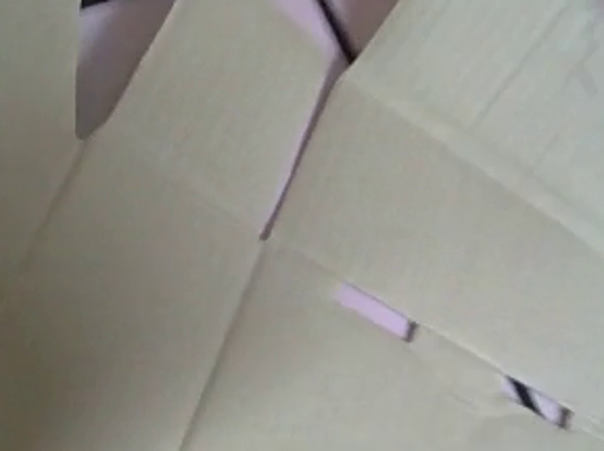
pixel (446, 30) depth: 17.3 centimetres
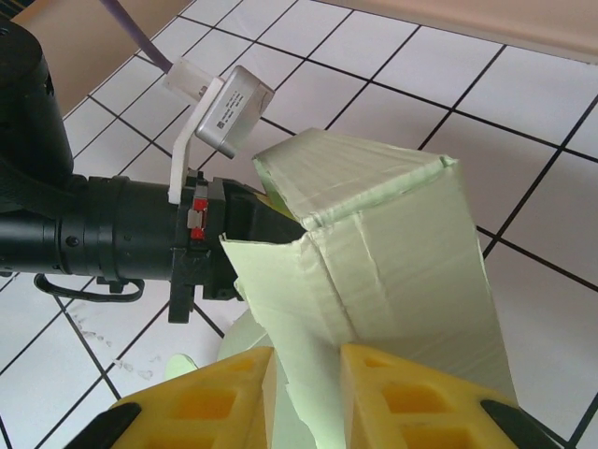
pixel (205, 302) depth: 34.0 centimetres
